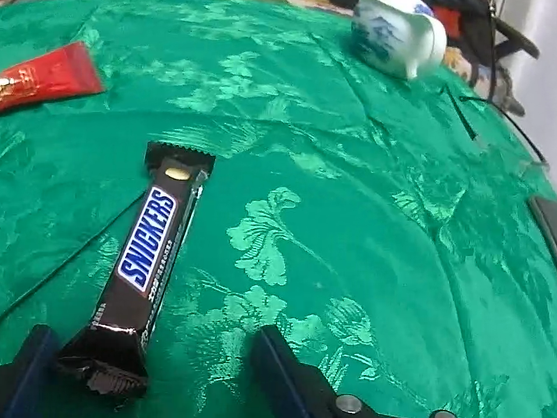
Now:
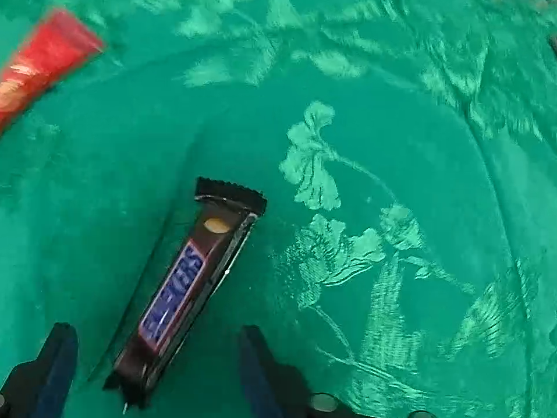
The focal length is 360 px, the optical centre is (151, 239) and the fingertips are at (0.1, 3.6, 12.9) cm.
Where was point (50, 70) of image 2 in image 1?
[44, 86]
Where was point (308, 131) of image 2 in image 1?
[268, 209]
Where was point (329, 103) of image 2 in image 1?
[296, 192]
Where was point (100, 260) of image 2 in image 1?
[3, 260]
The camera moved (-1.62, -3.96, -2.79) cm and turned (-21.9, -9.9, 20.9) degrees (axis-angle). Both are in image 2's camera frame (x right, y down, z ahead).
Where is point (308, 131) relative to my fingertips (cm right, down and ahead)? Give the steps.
Same point in image 1: (268, 209)
Lens distortion: significant, but it mostly cancels in the depth
Without the rotation = (268, 209) rotated by (21.9, 9.9, -20.9) degrees = (312, -13)
Shift in y = -13 − 131 = -144 px
Pixels from centre = -13 − 239 = -252 px
Depth = (focal length × move down − pixels from centre × move ahead) ÷ shift = (360 × (-3.96) − (-252) × (-2.79)) ÷ (-144) = (-1425.6 − 703.08) ÷ (-144) = -2128.68 ÷ (-144) = 14.8 cm
Right of the camera ≈ 7.2 cm
Down from the camera ≈ -5.0 cm
Offset = (right, down, depth) − fingertips = (7.2, -5.0, 14.8) − (0.1, 3.6, 12.9) = (7.1, -8.6, 1.9) cm
Between the fingers? no
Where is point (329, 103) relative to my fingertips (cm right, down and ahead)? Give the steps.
Same point in image 1: (296, 192)
Lens distortion: too large to triangulate
Depth by eye ≈ 15.6 cm
Right of the camera ≈ 8.9 cm
Down from the camera ≈ -6.8 cm
Offset = (right, down, depth) − fingertips = (8.9, -6.8, 15.6) − (0.1, 3.6, 12.9) = (8.8, -10.4, 2.7) cm
Between the fingers? no
